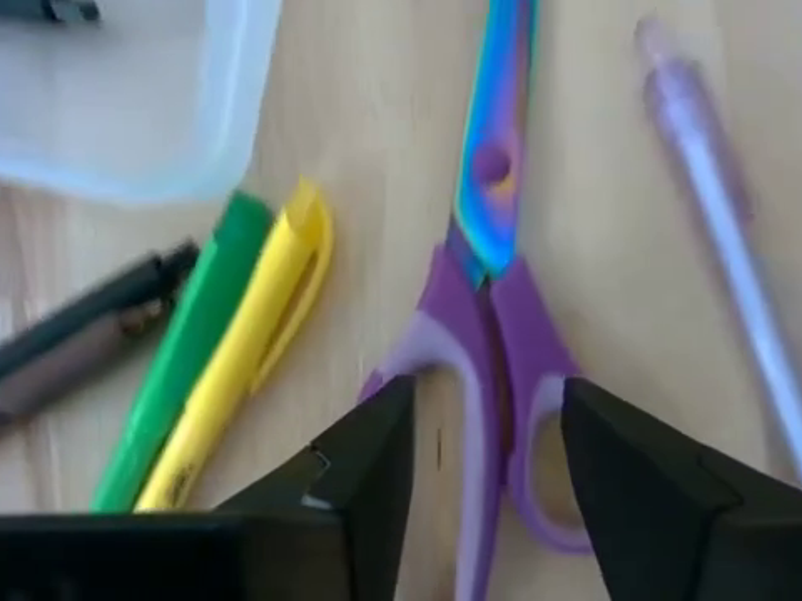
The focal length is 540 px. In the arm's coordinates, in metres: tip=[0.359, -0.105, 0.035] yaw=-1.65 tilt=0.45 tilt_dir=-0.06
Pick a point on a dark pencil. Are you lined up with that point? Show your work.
Dark pencil: pixel (35, 376)
Spot straight below the gripper: (483, 394)
Gap right in the image ~ -0.109 m
Gap up in the image ~ 0.004 m
Image right, in the arm's axes = (cos(yaw), sin(yaw)) = (cos(-1.65), sin(-1.65)) = (-0.079, -0.997)
Image up, in the arm's axes = (-sin(yaw), cos(yaw)) = (0.997, -0.079)
Move = gap right * image right + gap up * image up = -0.109 * (-0.079, -0.997) + 0.004 * (0.997, -0.079) = (0.013, 0.108) m
New position = tip + move = (0.359, -0.105) + (0.013, 0.108) = (0.372, 0.003) m
Distance to move = sqrt(0.013**2 + 0.108**2) = 0.109 m
Lined up (within 0.02 m)? 0.109 >= 0.02, so no
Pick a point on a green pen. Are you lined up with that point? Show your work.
Green pen: pixel (186, 361)
Spot straight below the gripper: (483, 394)
Gap right in the image ~ -0.072 m
Gap up in the image ~ 0.008 m
Image right, in the arm's axes = (cos(yaw), sin(yaw)) = (cos(-1.65), sin(-1.65)) = (-0.079, -0.997)
Image up, in the arm's axes = (-sin(yaw), cos(yaw)) = (0.997, -0.079)
Move = gap right * image right + gap up * image up = -0.072 * (-0.079, -0.997) + 0.008 * (0.997, -0.079) = (0.014, 0.071) m
New position = tip + move = (0.359, -0.105) + (0.014, 0.071) = (0.373, -0.034) m
Distance to move = sqrt(0.014**2 + 0.071**2) = 0.072 m
Lined up (within 0.02 m)? 0.072 >= 0.02, so no
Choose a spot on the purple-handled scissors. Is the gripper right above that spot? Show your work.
Purple-handled scissors: pixel (487, 318)
Spot straight below the gripper: (483, 394)
Gap right in the image ~ 0.000 m
Gap up in the image ~ 0.019 m
Image right, in the arm's axes = (cos(yaw), sin(yaw)) = (cos(-1.65), sin(-1.65)) = (-0.079, -0.997)
Image up, in the arm's axes = (-sin(yaw), cos(yaw)) = (0.997, -0.079)
Move = gap right * image right + gap up * image up = 0.000 * (-0.079, -0.997) + 0.019 * (0.997, -0.079) = (0.019, -0.002) m
New position = tip + move = (0.359, -0.105) + (0.019, -0.002) = (0.378, -0.107) m
Distance to move = sqrt(0.019**2 + (-0.002)**2) = 0.019 m
Lined up (within 0.02 m)? 0.019 < 0.02, so yes
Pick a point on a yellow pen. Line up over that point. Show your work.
Yellow pen: pixel (244, 341)
Spot straight below the gripper: (483, 394)
Gap right in the image ~ -0.057 m
Gap up in the image ~ 0.014 m
Image right, in the arm's axes = (cos(yaw), sin(yaw)) = (cos(-1.65), sin(-1.65)) = (-0.079, -0.997)
Image up, in the arm's axes = (-sin(yaw), cos(yaw)) = (0.997, -0.079)
Move = gap right * image right + gap up * image up = -0.057 * (-0.079, -0.997) + 0.014 * (0.997, -0.079) = (0.018, 0.056) m
New position = tip + move = (0.359, -0.105) + (0.018, 0.056) = (0.377, -0.049) m
Distance to move = sqrt(0.018**2 + 0.056**2) = 0.059 m
Lined up to begin with (within 0.02 m)? 0.059 >= 0.02, so no
